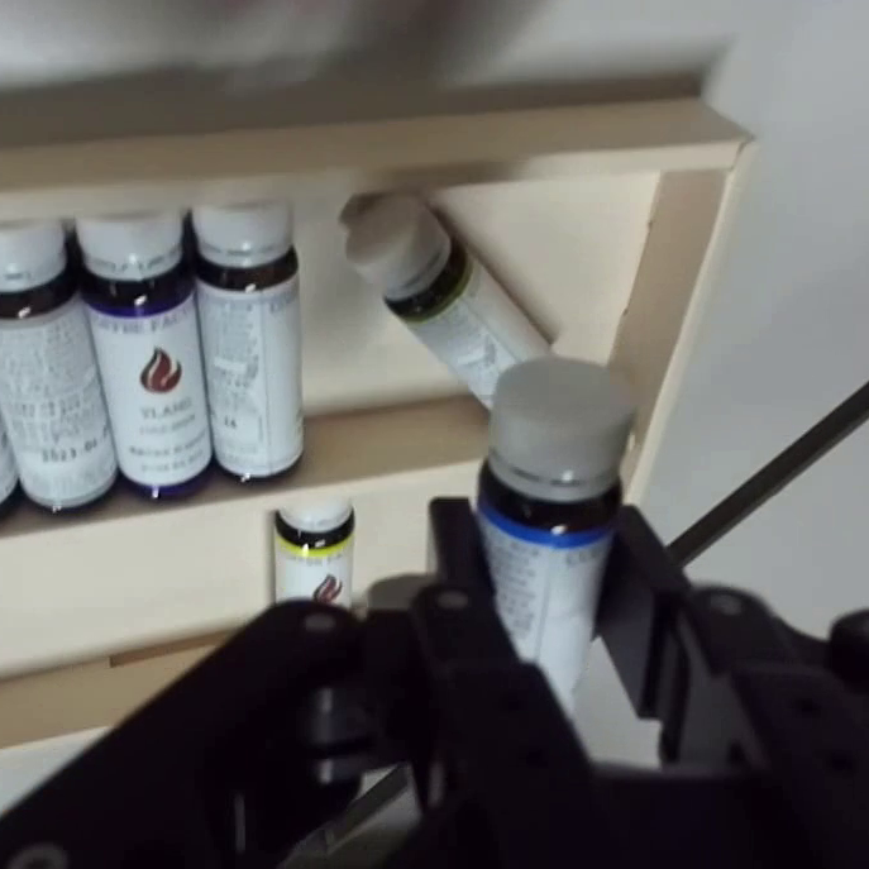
Prompt: The pale cap located at (564, 419) width?
Response: 0.022 meters

Prompt: How far is the bottle located at (544, 595) from where the picture was taken?
Response: 0.159 meters

